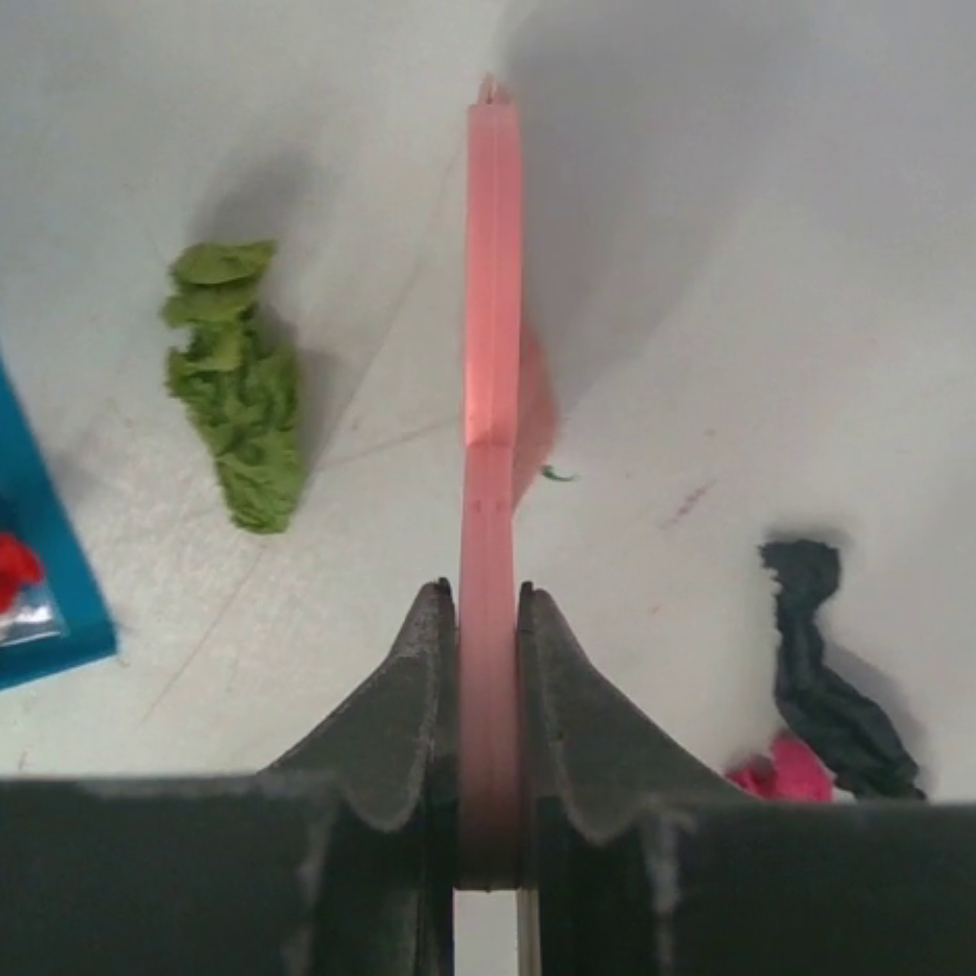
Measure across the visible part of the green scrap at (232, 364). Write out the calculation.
Actual size ≈ 8.6 cm
Opposite edges: (225, 245), (242, 526)
Size in pixels = √((242 - 225)² + (526 - 245)²) = 282 px
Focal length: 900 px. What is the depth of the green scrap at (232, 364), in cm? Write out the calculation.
Distance from the camera = focal length × actual size / size in pixels = 900 × 8.6 / 282 = 27.4 cm
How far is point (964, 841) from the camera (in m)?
0.034
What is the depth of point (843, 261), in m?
0.269
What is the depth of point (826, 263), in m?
0.268
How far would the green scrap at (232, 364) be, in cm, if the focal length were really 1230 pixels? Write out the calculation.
Distance from the camera = focal length × actual size / size in pixels = 1230 × 8.6 / 282 = 37.5 cm
